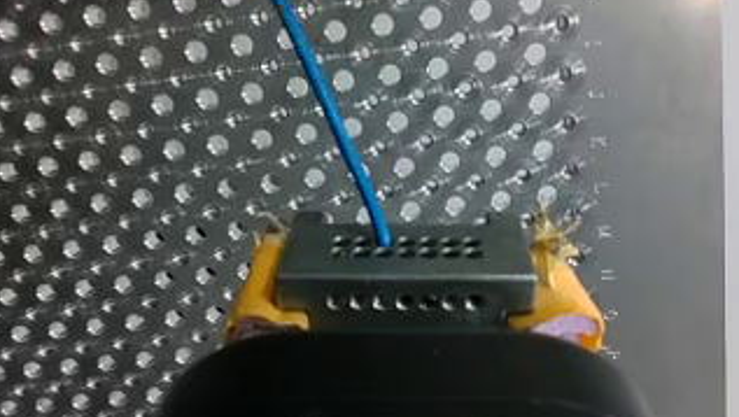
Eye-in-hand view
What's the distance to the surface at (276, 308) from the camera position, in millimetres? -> I'd estimate 122 mm.
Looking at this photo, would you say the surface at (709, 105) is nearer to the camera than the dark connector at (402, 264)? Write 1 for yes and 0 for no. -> 0
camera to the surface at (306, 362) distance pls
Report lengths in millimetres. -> Roughly 84 mm from the viewpoint.
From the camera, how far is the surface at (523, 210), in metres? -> Depth: 0.304 m.
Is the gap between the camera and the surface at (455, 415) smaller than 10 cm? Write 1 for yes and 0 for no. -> 1
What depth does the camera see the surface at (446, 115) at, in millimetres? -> Somewhere near 295 mm.
